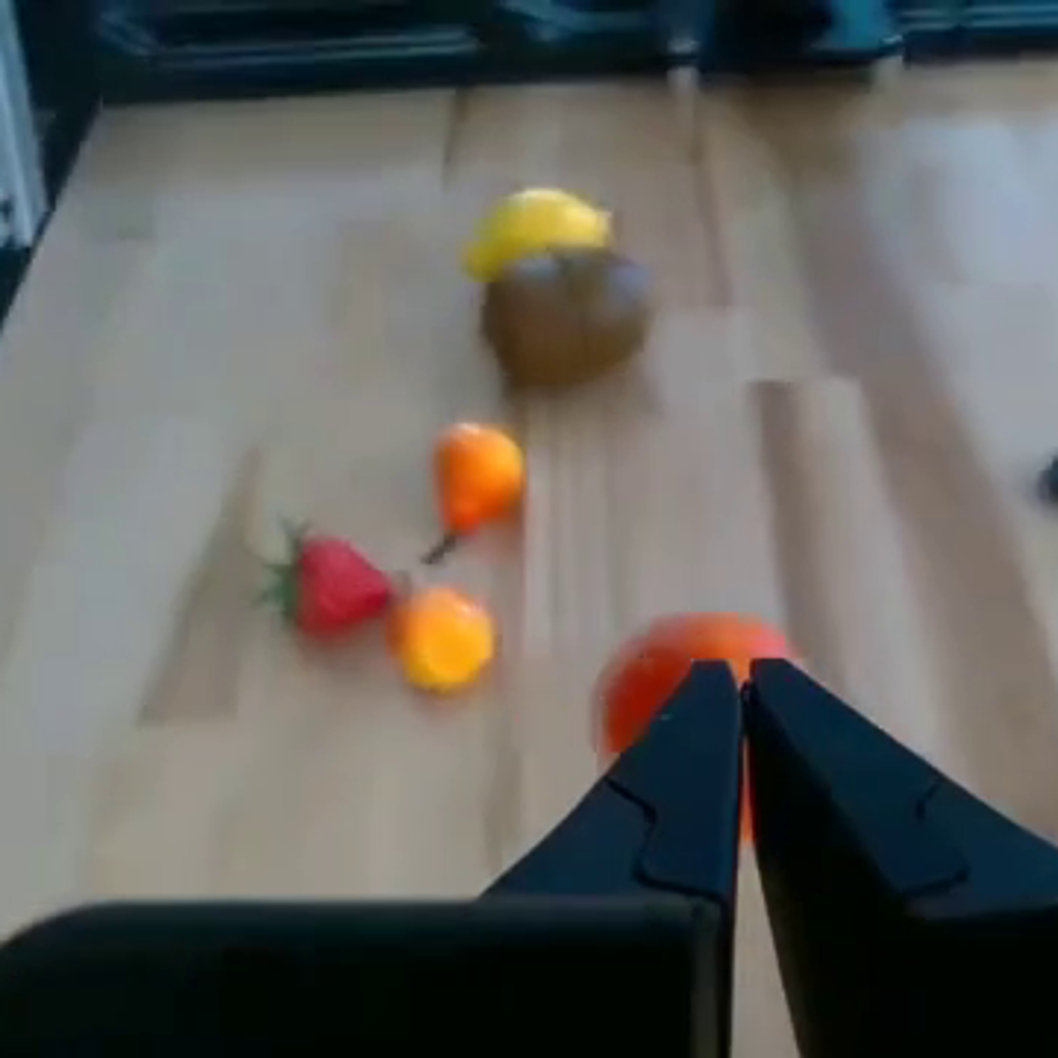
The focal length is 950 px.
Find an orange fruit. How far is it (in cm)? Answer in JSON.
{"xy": [439, 621], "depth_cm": 29.7}
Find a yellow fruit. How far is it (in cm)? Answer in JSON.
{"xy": [542, 218], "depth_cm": 38.1}
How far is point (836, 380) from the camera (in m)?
0.386
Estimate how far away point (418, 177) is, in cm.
45.9
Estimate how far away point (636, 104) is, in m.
0.491
